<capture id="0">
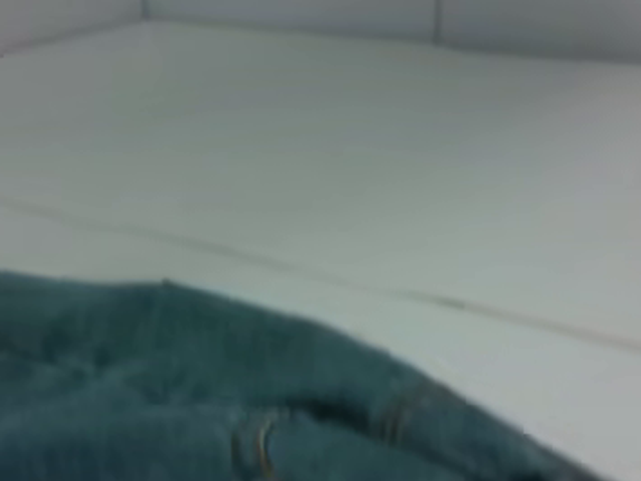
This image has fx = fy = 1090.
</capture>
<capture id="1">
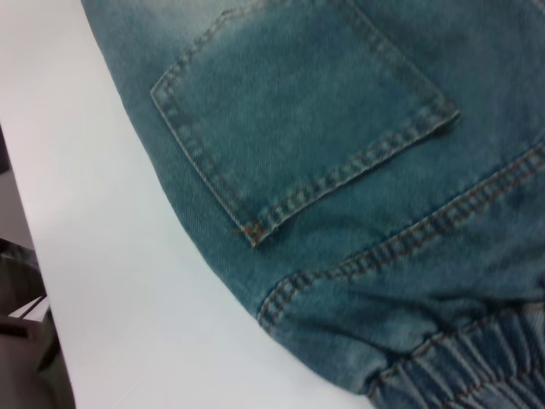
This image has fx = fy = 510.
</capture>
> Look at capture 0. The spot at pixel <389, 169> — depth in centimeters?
Approx. 76.5cm.
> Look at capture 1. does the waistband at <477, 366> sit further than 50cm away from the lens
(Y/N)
N.
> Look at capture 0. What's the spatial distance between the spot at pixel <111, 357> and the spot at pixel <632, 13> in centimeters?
Approx. 76.4cm.
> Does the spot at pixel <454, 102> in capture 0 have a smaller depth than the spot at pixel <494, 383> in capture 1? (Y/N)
N.
